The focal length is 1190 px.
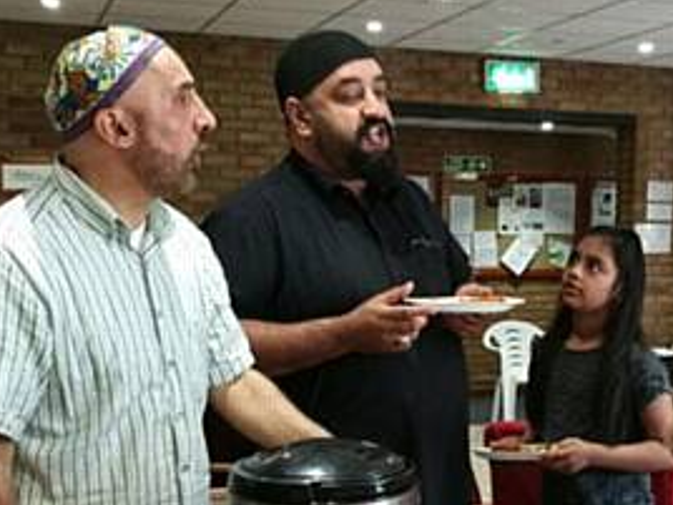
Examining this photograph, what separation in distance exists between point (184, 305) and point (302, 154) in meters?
0.54

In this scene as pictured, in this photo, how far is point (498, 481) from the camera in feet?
10.3

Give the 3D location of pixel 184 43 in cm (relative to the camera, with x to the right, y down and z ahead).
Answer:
(-111, -154, 950)

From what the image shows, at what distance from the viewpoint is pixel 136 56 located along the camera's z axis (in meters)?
1.99

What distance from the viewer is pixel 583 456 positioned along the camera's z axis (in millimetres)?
2863

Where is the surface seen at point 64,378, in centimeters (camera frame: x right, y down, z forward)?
(-41, 19, 187)

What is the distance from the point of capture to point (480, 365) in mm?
10865

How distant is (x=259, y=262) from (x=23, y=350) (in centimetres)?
67

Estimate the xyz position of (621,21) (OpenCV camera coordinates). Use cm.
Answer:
(195, -159, 820)

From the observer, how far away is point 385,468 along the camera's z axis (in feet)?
5.28

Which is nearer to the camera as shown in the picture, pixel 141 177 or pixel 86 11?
pixel 141 177

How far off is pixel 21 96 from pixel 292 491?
8038mm

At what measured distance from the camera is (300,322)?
2.36m

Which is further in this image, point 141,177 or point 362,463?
point 141,177

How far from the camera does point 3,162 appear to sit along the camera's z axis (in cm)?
909

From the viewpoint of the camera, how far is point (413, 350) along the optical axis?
237cm

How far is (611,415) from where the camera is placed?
297 centimetres

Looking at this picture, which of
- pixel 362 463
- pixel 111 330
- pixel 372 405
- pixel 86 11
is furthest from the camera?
pixel 86 11

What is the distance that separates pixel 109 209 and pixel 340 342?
1.61ft

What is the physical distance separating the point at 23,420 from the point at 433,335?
89cm

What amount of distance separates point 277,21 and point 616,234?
597cm

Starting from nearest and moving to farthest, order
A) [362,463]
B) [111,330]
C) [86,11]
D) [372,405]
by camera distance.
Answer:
[362,463] → [111,330] → [372,405] → [86,11]
